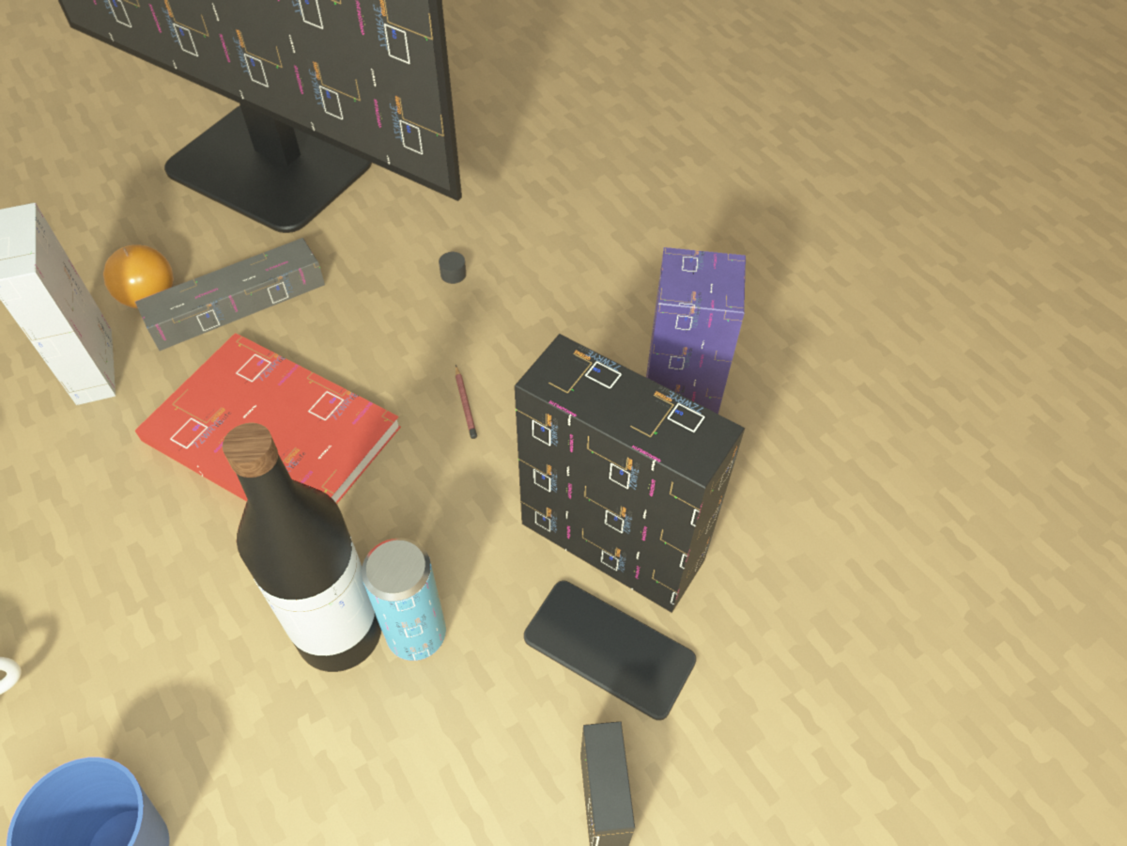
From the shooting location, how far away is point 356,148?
103.5 cm

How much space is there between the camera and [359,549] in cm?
86.5

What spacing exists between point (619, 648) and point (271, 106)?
0.73m

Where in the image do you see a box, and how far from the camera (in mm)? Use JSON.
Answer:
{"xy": [697, 323], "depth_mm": 789}

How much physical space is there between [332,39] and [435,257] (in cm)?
25.9

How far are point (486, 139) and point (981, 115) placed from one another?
66.8 centimetres

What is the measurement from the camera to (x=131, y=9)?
3.540ft

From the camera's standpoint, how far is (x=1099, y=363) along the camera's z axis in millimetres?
1002

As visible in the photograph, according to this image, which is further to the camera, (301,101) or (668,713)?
(301,101)

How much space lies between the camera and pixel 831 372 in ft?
3.25

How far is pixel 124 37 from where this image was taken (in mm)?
1128

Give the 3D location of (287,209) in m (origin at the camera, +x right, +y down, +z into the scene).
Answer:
(-0.332, -0.257, 1.112)

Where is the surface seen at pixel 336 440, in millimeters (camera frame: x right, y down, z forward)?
(-224, 17, 911)

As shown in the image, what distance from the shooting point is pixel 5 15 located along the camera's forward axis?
135.3cm

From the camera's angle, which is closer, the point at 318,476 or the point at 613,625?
the point at 613,625

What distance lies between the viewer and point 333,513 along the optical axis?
26.08 inches

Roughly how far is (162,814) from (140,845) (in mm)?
89
